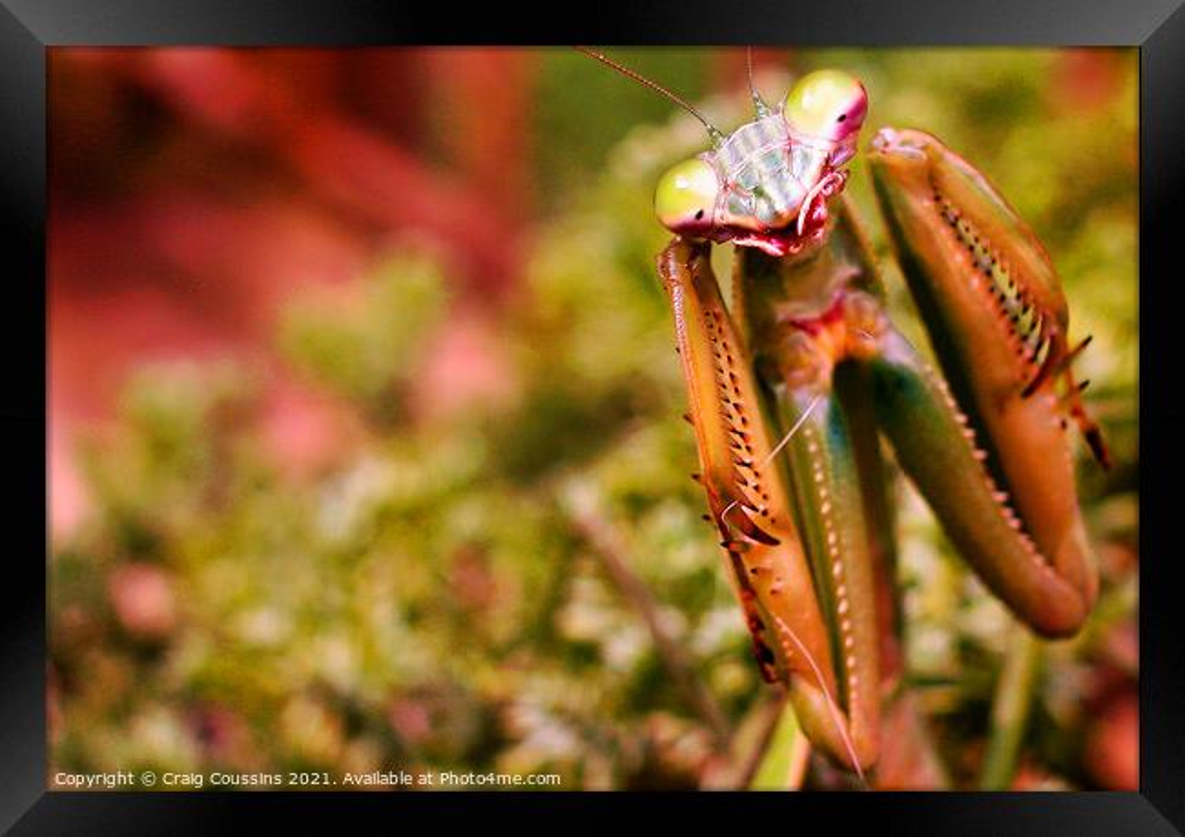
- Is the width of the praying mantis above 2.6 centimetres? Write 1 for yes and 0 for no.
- 0
